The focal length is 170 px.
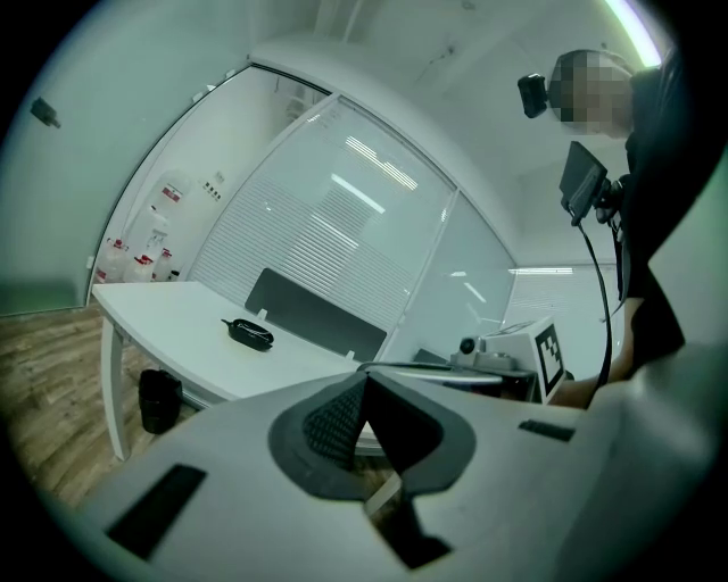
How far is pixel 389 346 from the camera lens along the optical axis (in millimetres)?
1062

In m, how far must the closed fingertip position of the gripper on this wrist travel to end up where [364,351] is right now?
0.926

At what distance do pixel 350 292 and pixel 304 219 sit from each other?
1.563 feet

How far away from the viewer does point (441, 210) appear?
4.038 feet

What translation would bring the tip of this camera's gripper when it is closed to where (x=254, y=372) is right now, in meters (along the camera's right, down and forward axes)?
(-0.296, 0.162, 0.275)

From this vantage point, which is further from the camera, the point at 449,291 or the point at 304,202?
the point at 449,291

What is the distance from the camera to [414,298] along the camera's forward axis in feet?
3.686

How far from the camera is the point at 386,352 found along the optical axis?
3.457ft

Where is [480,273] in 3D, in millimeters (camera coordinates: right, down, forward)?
(1085, -164, 1413)

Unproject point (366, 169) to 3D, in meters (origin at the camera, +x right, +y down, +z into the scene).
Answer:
(0.022, -0.789, 0.982)

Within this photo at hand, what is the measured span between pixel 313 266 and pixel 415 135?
4.582ft

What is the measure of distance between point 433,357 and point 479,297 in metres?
0.735

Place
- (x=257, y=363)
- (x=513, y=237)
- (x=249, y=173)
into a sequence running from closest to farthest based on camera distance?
(x=257, y=363), (x=249, y=173), (x=513, y=237)

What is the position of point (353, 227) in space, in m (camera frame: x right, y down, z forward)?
(-0.060, -0.368, 0.965)

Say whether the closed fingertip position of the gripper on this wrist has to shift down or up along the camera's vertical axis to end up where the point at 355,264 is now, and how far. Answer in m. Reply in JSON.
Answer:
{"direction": "up", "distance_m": 0.207}

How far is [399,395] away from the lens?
0.075 m

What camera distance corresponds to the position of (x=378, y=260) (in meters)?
1.029

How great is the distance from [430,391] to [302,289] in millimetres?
840

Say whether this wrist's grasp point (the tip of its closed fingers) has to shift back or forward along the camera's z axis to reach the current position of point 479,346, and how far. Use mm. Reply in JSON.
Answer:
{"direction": "forward", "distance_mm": 36}

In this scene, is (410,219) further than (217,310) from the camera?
Yes

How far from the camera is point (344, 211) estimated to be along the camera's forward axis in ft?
3.081

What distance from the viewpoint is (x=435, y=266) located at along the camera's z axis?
119.1cm

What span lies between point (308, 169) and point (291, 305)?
0.772 metres

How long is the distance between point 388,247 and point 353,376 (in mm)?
1018

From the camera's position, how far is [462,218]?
4.315 feet

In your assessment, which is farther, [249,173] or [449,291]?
[449,291]

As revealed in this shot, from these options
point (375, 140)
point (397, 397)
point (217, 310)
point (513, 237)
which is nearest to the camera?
point (397, 397)
